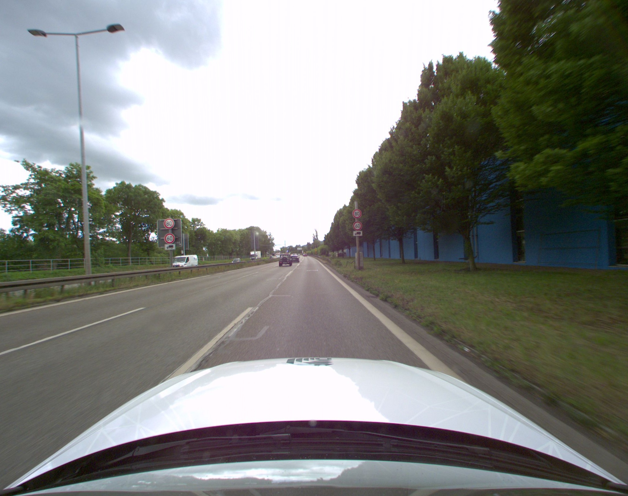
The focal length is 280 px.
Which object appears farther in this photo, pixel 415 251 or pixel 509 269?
pixel 415 251

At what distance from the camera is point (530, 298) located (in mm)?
7395

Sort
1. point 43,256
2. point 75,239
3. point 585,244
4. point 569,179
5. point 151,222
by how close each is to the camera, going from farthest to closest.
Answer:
point 151,222
point 75,239
point 43,256
point 585,244
point 569,179

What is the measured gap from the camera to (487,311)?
6.33 metres

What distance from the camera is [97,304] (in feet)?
28.8

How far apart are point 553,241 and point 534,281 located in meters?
10.1

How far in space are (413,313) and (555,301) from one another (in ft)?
11.3

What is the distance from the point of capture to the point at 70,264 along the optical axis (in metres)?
36.4

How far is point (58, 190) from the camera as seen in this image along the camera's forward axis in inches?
1178

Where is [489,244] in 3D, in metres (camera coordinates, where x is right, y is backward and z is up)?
(14.77, -23.80, 0.26)

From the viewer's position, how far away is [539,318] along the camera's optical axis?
18.2 feet

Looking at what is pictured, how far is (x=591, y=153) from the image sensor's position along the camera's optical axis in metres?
6.28

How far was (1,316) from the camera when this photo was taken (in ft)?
23.1

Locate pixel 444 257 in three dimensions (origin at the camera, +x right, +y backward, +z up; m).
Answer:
(14.70, -31.73, -1.07)

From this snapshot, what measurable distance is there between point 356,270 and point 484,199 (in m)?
9.64

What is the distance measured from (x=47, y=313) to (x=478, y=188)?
710 inches

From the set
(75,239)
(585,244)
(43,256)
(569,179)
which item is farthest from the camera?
(75,239)

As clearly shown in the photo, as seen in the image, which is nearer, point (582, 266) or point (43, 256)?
point (582, 266)

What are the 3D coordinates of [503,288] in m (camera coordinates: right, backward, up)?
(6.18, -9.20, -1.32)

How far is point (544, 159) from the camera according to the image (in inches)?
242

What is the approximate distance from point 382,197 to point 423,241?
22.3 metres

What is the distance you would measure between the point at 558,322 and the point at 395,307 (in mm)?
3706

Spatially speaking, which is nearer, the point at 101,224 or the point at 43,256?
the point at 43,256
